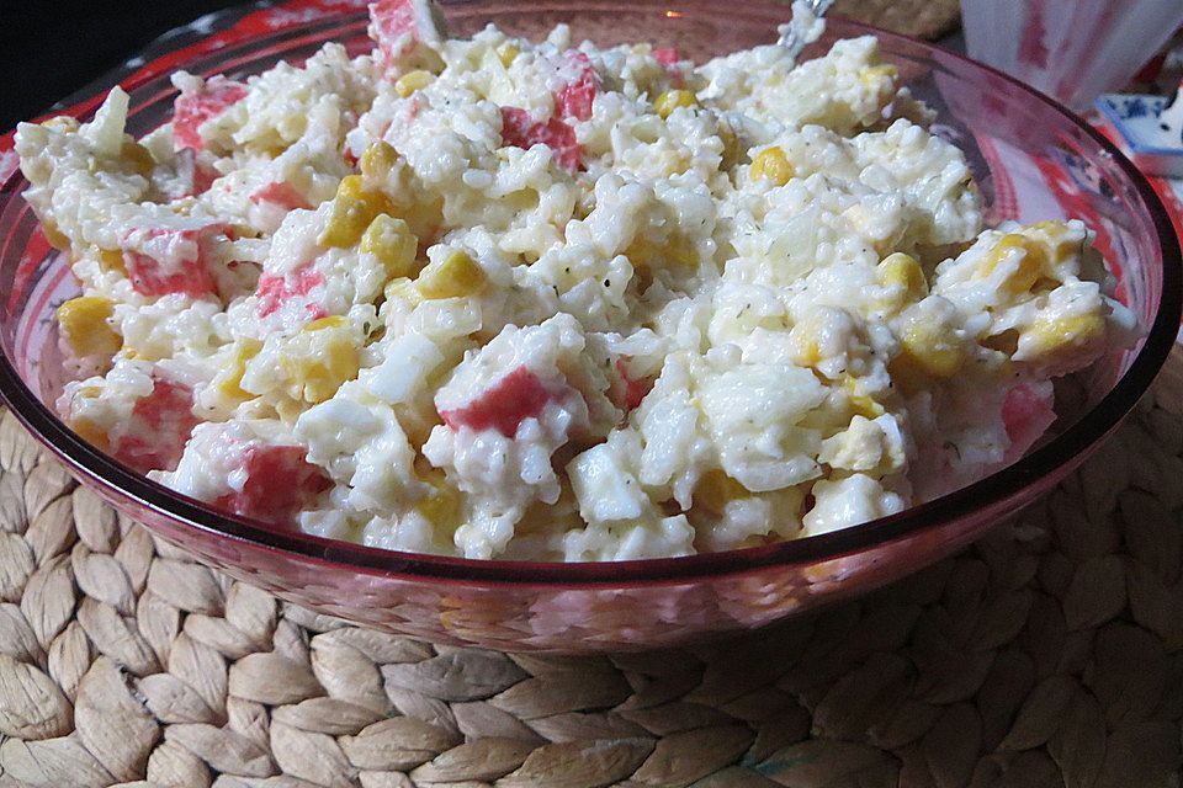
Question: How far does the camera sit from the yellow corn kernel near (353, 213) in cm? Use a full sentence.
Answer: The range from the camera to the yellow corn kernel near (353, 213) is 24.0 centimeters.

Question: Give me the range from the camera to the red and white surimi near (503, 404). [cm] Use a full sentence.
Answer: The image puts the red and white surimi near (503, 404) at a depth of 21.2 centimeters.

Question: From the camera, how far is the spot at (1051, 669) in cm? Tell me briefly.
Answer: The scene depth at the spot at (1051, 669) is 25.0 centimeters.

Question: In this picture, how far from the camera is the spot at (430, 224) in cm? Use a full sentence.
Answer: The spot at (430, 224) appears at a camera distance of 25.4 centimeters.

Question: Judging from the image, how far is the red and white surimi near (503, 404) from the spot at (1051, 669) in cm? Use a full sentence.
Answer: The estimated distance from the spot at (1051, 669) to the red and white surimi near (503, 404) is 10.0 centimeters.

